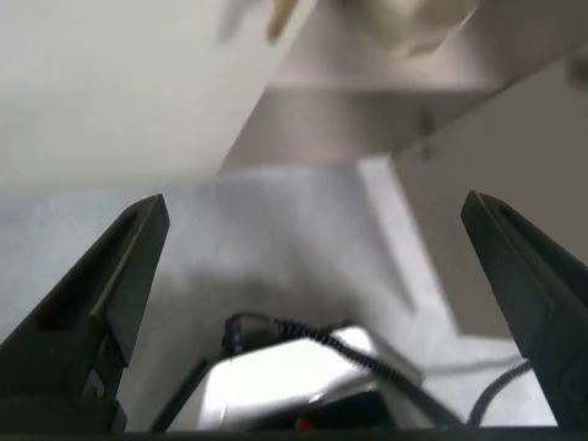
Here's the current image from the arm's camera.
(1) What's the depth of the surface at 516,164 in this frame?
[A] 99.3 centimetres [B] 57.4 centimetres
Solution: [B]
(2) What's the depth of the surface at 55,79 in this frame?
[A] 7.6 centimetres [B] 29.6 centimetres [C] 15.0 centimetres
Solution: [B]
(3) What's the depth of the surface at 30,72 in this frame?
[A] 28.4 centimetres [B] 18.5 centimetres
Solution: [A]
(4) What's the depth of the surface at 409,406 in this frame?
[A] 61.2 centimetres [B] 37.3 centimetres [C] 22.7 centimetres [D] 13.8 centimetres
Solution: [A]
(5) What's the depth of the surface at 311,93 in this frame?
[A] 47.2 centimetres [B] 23.2 centimetres
Solution: [A]
(6) What's the depth of the surface at 327,250 in this frame?
[A] 346.2 centimetres [B] 173.4 centimetres [C] 43.5 centimetres [D] 86.9 centimetres
Solution: [D]
